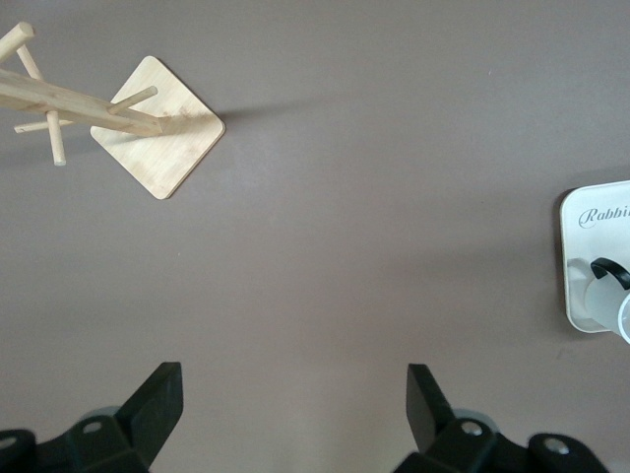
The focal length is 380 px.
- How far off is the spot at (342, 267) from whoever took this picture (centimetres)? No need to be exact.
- About 60 centimetres from the camera.
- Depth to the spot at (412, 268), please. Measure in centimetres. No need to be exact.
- 59 centimetres from the camera.
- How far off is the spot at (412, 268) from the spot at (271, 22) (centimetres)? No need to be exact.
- Around 42 centimetres, point to point.
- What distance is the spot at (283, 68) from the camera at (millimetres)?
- It's about 563 millimetres away.
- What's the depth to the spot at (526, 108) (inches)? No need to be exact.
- It's about 21 inches away.
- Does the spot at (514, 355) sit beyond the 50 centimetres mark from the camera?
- Yep.
